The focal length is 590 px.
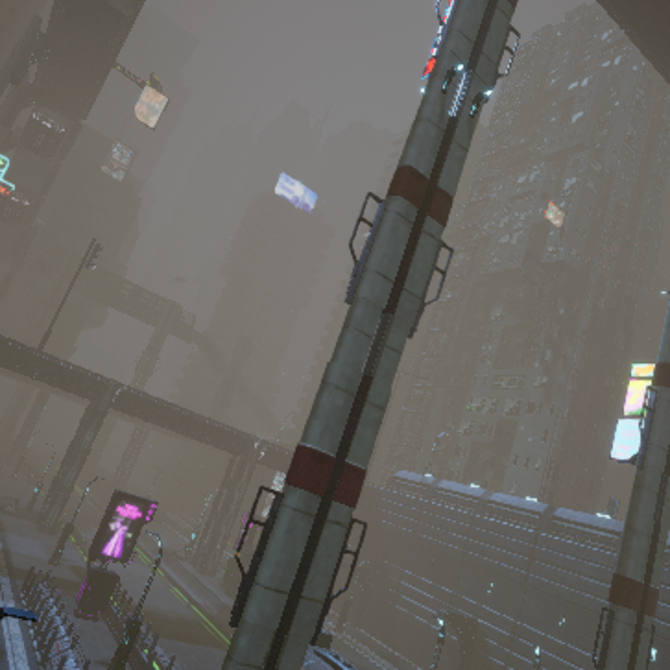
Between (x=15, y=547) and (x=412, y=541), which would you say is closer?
(x=15, y=547)

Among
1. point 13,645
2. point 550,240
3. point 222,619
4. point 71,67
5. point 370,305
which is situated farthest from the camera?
point 550,240

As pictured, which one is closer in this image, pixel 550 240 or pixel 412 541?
pixel 412 541

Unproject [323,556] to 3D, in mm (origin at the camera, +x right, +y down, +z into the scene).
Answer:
(-300, 5912, 15800)

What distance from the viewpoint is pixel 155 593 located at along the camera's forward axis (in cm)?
4264

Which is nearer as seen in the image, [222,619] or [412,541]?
[222,619]

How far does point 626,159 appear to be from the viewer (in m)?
71.2

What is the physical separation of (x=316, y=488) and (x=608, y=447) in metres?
62.7

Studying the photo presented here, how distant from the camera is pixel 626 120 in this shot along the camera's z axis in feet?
235

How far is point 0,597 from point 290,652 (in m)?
19.3

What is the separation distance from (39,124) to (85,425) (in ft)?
126

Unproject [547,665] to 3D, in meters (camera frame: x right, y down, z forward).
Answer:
(13.20, 20.58, 37.22)

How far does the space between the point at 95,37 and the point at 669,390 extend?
50300mm

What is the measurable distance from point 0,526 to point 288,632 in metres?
33.9

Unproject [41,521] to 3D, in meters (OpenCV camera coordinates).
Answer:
(-22.71, 14.43, 45.34)

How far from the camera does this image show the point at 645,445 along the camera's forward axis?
967 inches

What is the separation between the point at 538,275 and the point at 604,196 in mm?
12730

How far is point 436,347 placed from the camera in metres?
79.8

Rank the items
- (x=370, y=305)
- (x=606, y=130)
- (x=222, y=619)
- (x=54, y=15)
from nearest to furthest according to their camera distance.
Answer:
(x=370, y=305)
(x=222, y=619)
(x=54, y=15)
(x=606, y=130)

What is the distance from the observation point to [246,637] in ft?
47.8

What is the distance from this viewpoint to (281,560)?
15121mm

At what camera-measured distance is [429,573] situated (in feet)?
158

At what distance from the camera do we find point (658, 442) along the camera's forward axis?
24.6 m
